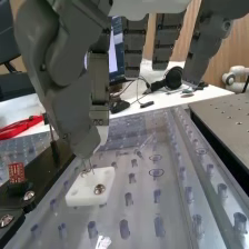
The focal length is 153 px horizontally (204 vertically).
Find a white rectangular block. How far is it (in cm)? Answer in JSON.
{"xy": [78, 195], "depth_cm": 13.9}
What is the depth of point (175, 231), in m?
0.100
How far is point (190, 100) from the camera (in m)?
0.631
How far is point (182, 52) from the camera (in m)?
2.261
